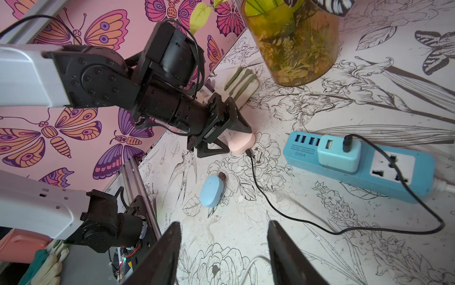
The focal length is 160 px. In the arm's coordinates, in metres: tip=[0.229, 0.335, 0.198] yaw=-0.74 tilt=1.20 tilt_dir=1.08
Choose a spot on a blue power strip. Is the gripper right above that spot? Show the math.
Blue power strip: pixel (301, 152)
Going straight down, the gripper lands at: (296, 256)
Offset right in the picture ≈ 0.047 m
Offset up in the picture ≈ 0.122 m
Picture right, in the arm's axes = (cos(yaw), sin(yaw)) = (cos(-0.74), sin(-0.74)) = (0.738, -0.674)
Picture up, in the arm's axes = (-sin(yaw), cos(yaw)) = (0.674, 0.738)
Move = offset right · picture right + offset up · picture up = 0.047 · (0.738, -0.674) + 0.122 · (0.674, 0.738) = (0.117, 0.058) m
New position = tip + move = (0.229, 0.335) + (0.117, 0.058) = (0.346, 0.393) m
Distance to move = √(0.117² + 0.058²) = 0.131 m
Lined up (within 0.02 m)? 0.131 ≥ 0.02, so no
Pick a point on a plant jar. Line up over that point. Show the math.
Plant jar: pixel (293, 44)
Going straight down, the gripper lands at: (296, 256)
Offset right in the picture ≈ 0.090 m
Offset up in the picture ≈ 0.291 m
Picture right, in the arm's axes = (cos(yaw), sin(yaw)) = (cos(-0.74), sin(-0.74)) = (0.738, -0.674)
Picture up, in the arm's axes = (-sin(yaw), cos(yaw)) = (0.674, 0.738)
Move = offset right · picture right + offset up · picture up = 0.090 · (0.738, -0.674) + 0.291 · (0.674, 0.738) = (0.263, 0.154) m
New position = tip + move = (0.229, 0.335) + (0.263, 0.154) = (0.492, 0.489) m
Distance to move = √(0.263² + 0.154²) = 0.305 m
Lined up before moving (within 0.02 m)? 0.305 ≥ 0.02, so no
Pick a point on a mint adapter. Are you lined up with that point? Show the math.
Mint adapter: pixel (338, 155)
Going straight down, the gripper lands at: (296, 256)
Offset right in the picture ≈ 0.084 m
Offset up in the picture ≈ 0.082 m
Picture right, in the arm's axes = (cos(yaw), sin(yaw)) = (cos(-0.74), sin(-0.74)) = (0.738, -0.674)
Picture up, in the arm's axes = (-sin(yaw), cos(yaw)) = (0.674, 0.738)
Move = offset right · picture right + offset up · picture up = 0.084 · (0.738, -0.674) + 0.082 · (0.674, 0.738) = (0.117, 0.004) m
New position = tip + move = (0.229, 0.335) + (0.117, 0.004) = (0.346, 0.339) m
Distance to move = √(0.117² + 0.004²) = 0.117 m
Lined up (within 0.02 m)? 0.117 ≥ 0.02, so no
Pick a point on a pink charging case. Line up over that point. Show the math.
Pink charging case: pixel (240, 145)
Going straight down, the gripper lands at: (296, 256)
Offset right in the picture ≈ -0.059 m
Offset up in the picture ≈ 0.177 m
Picture right, in the arm's axes = (cos(yaw), sin(yaw)) = (cos(-0.74), sin(-0.74)) = (0.738, -0.674)
Picture up, in the arm's axes = (-sin(yaw), cos(yaw)) = (0.674, 0.738)
Move = offset right · picture right + offset up · picture up = -0.059 · (0.738, -0.674) + 0.177 · (0.674, 0.738) = (0.076, 0.170) m
New position = tip + move = (0.229, 0.335) + (0.076, 0.170) = (0.305, 0.505) m
Distance to move = √(0.076² + 0.170²) = 0.186 m
Lined up before moving (within 0.02 m)? 0.186 ≥ 0.02, so no
